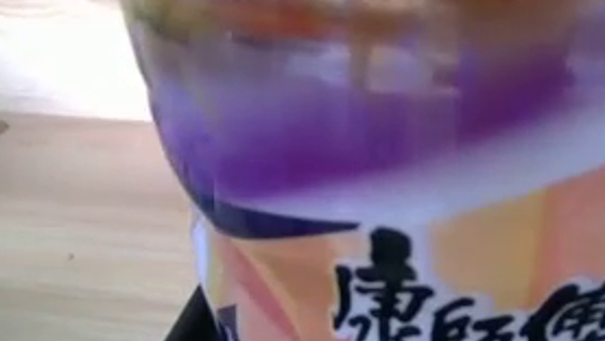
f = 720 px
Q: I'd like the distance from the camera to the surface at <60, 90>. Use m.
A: About 0.598 m.
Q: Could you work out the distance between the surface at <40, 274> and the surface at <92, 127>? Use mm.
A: About 193 mm.
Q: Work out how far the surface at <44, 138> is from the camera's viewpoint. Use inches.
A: About 22.2 in.
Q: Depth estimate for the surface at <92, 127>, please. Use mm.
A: About 572 mm.
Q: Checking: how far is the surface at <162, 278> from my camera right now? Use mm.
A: About 386 mm.
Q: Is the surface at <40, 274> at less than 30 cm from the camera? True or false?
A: False.
